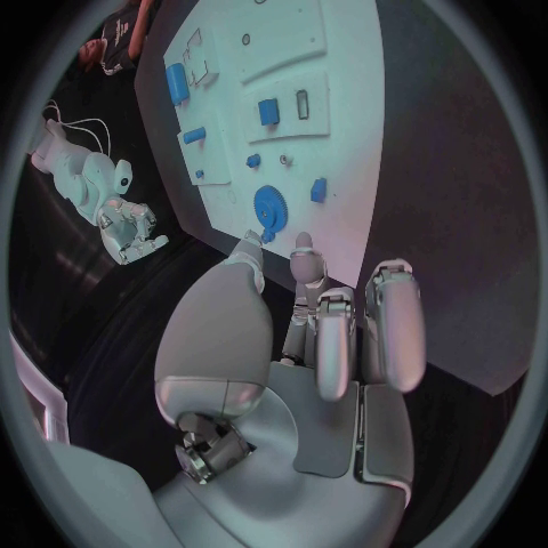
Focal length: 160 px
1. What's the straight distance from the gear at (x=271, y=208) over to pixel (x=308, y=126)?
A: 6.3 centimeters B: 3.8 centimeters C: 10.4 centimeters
C
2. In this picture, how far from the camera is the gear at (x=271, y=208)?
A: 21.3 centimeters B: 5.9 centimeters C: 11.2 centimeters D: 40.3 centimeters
A
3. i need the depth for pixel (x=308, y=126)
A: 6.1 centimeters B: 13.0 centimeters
B
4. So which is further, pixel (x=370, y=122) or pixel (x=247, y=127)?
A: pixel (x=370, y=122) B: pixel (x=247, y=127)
B
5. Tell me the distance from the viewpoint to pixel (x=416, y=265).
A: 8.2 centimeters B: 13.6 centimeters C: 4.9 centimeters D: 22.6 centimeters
B
